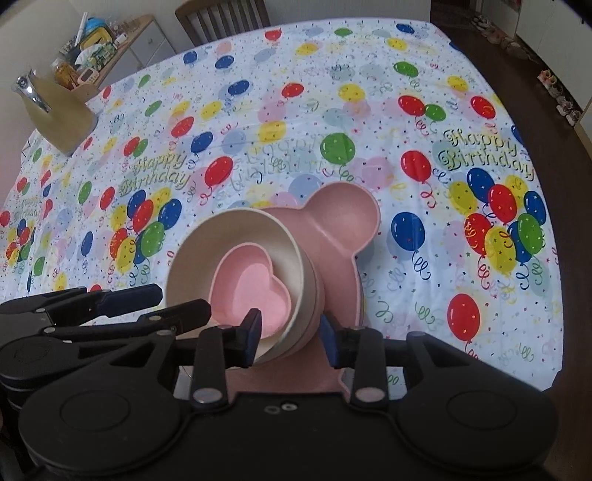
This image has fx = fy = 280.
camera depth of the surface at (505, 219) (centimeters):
26
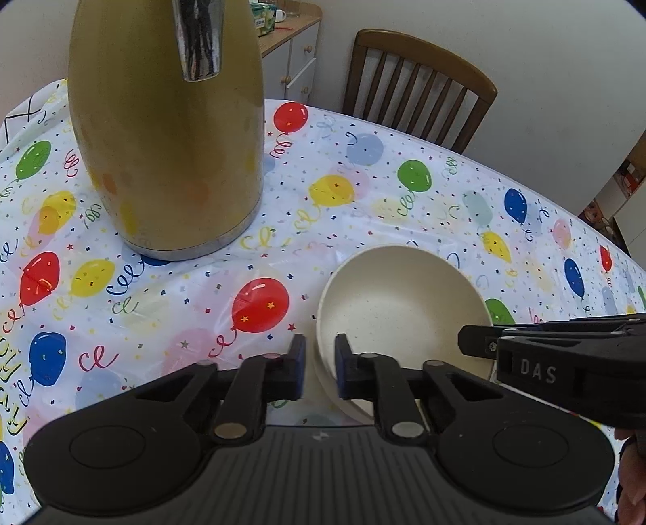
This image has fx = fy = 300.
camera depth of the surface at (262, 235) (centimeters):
24
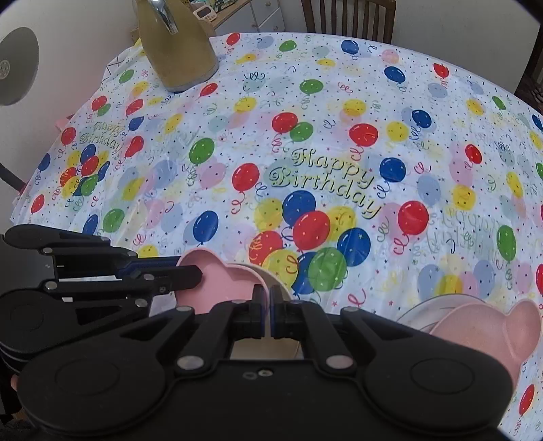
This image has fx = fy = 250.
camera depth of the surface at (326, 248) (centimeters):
30
